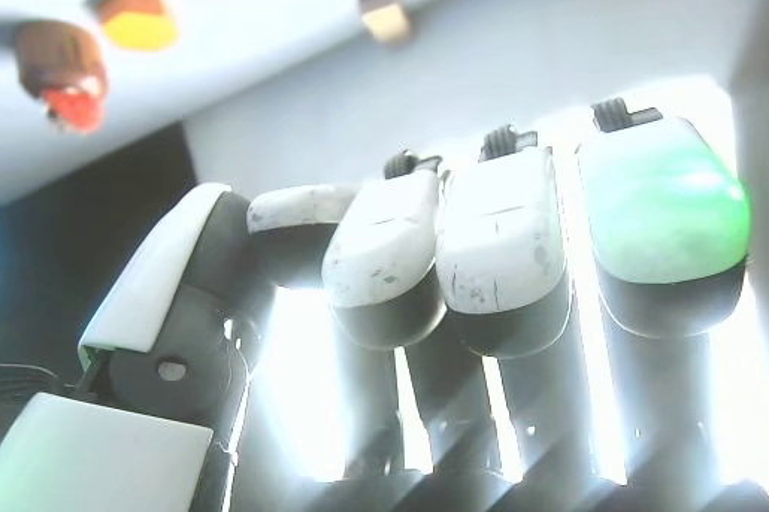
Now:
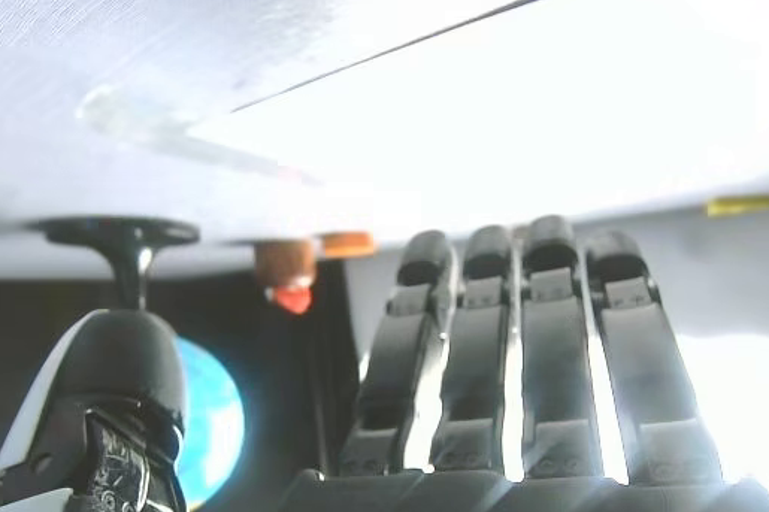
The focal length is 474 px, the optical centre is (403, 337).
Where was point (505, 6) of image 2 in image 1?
out of view
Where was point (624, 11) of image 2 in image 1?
out of view
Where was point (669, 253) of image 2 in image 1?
[551, 5]
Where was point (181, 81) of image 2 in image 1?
out of view
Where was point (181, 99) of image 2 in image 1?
out of view
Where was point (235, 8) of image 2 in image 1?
out of view
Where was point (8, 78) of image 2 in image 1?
out of view
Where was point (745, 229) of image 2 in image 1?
out of view
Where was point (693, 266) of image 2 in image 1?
[579, 14]
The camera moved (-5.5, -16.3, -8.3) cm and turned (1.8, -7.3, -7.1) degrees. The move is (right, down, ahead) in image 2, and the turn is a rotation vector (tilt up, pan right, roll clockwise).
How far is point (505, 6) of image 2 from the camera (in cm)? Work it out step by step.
Match in image 1: out of view, so can't triangulate
Depth by eye ≈ 12.3 cm
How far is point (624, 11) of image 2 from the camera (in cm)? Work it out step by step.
Match in image 1: out of view, so can't triangulate
Depth by eye ≈ 12.7 cm
